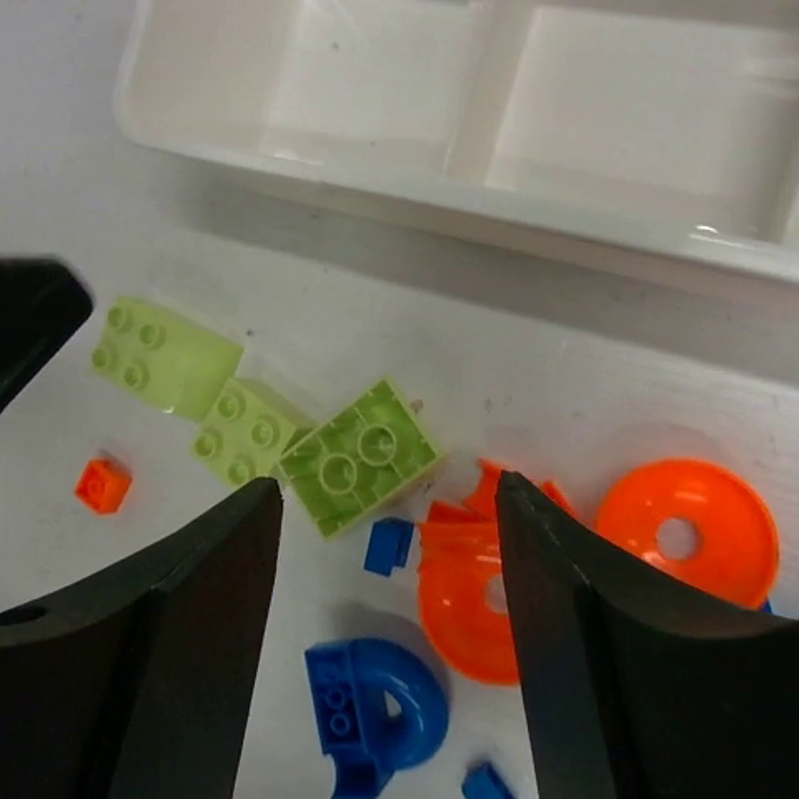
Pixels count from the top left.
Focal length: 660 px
If I exchange the positions of the small blue brick at (388, 546) and the tiny orange brick at (104, 481), which way does the tiny orange brick at (104, 481) travel in this photo, right or left?
Answer:
right
Which way, right or left, is the correct direction to pan the camera to centre the tiny orange brick at (104, 481)?
Answer:
left
After applying np.flipud to the image, which would appear higher, the green brick at (360, 455) or the blue arch?
Answer:
the blue arch
